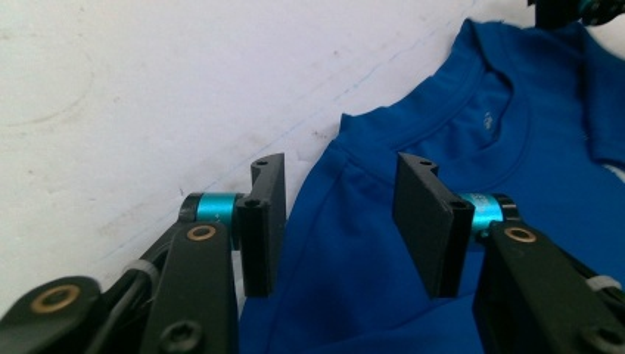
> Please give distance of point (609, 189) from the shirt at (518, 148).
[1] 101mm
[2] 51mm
2
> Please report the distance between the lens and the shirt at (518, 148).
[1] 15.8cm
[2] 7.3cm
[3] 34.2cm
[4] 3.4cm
1
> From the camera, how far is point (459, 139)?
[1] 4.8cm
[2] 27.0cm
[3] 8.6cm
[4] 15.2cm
4
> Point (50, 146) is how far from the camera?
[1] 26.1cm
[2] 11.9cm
2
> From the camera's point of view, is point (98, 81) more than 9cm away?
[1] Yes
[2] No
1
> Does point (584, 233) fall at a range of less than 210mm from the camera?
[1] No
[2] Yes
2
